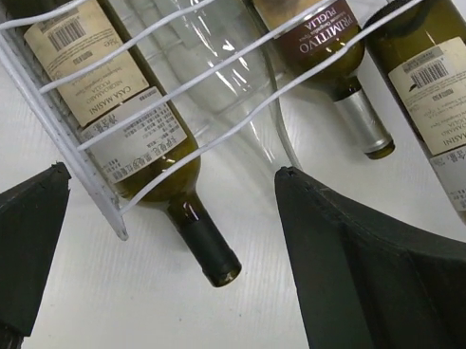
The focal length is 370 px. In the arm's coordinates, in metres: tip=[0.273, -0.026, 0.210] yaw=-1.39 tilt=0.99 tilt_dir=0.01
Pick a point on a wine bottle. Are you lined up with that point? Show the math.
Wine bottle: at (432, 63)
Going straight down, the gripper lands at: (141, 169)
Error right in the image ~ 0.220 m
Error up in the image ~ 0.080 m
Image right, in the arm's axes = (cos(yaw), sin(yaw)) = (cos(-1.39), sin(-1.39)) = (0.180, -0.984)
Image up, in the arm's axes = (-sin(yaw), cos(yaw)) = (0.984, 0.180)
Move = error right * image right + error up * image up = 0.220 * (0.180, -0.984) + 0.080 * (0.984, 0.180) = (0.118, -0.202) m
Goal = tip + move = (0.273, -0.026) + (0.118, -0.202) = (0.391, -0.228) m
Distance to move = sqrt(0.118**2 + (-0.202)**2) = 0.234 m
Lined up (within 0.02 m)? 0.234 >= 0.02, so no
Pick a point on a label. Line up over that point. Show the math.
Label: at (443, 88)
Going straight down, the gripper lands at: (141, 169)
Error right in the image ~ 0.225 m
Error up in the image ~ 0.059 m
Image right, in the arm's axes = (cos(yaw), sin(yaw)) = (cos(-1.39), sin(-1.39)) = (0.180, -0.984)
Image up, in the arm's axes = (-sin(yaw), cos(yaw)) = (0.984, 0.180)
Move = error right * image right + error up * image up = 0.225 * (0.180, -0.984) + 0.059 * (0.984, 0.180) = (0.099, -0.211) m
Goal = tip + move = (0.273, -0.026) + (0.099, -0.211) = (0.372, -0.237) m
Distance to move = sqrt(0.099**2 + (-0.211)**2) = 0.233 m
Lined up to begin with (within 0.02 m)? 0.233 >= 0.02, so no
